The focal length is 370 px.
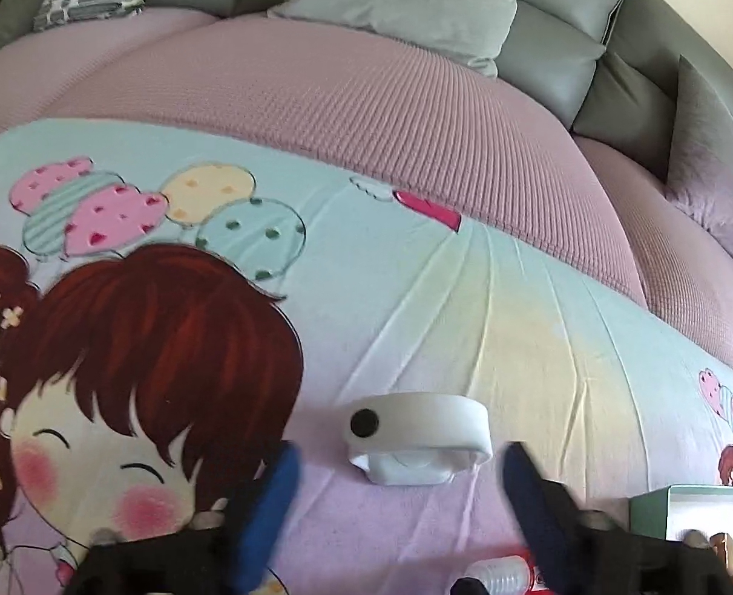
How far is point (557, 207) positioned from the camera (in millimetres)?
335

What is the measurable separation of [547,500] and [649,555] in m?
0.032

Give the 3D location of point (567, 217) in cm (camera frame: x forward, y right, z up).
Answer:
(33.2, 20.0, 8.7)

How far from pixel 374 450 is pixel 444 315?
10.1 centimetres

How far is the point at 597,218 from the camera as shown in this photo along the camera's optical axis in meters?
0.364

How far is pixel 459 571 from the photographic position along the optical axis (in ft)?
0.394

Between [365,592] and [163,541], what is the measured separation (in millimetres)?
88

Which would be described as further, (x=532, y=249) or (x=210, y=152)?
(x=532, y=249)

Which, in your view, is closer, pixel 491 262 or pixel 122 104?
pixel 491 262

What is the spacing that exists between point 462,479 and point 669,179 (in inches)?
31.27

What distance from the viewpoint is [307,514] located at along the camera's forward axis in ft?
0.397

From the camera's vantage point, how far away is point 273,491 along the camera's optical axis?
0.081m

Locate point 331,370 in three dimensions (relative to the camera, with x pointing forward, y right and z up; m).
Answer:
(0.158, -0.015, -0.032)

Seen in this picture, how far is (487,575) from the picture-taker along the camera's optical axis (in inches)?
4.19

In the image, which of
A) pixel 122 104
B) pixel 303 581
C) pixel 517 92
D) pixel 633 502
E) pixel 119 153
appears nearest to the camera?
pixel 303 581

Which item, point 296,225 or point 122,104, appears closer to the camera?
point 296,225

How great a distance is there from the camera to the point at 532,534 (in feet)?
0.251

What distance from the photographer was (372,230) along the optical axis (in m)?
0.219

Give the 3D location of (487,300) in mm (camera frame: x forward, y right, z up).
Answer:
(210, 71, -1)

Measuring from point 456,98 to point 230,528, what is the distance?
47.9 cm

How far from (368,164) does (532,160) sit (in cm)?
21.5

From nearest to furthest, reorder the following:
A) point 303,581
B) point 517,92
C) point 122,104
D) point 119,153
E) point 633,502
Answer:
point 303,581
point 633,502
point 119,153
point 122,104
point 517,92

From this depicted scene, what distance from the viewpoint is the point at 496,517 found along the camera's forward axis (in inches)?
5.39
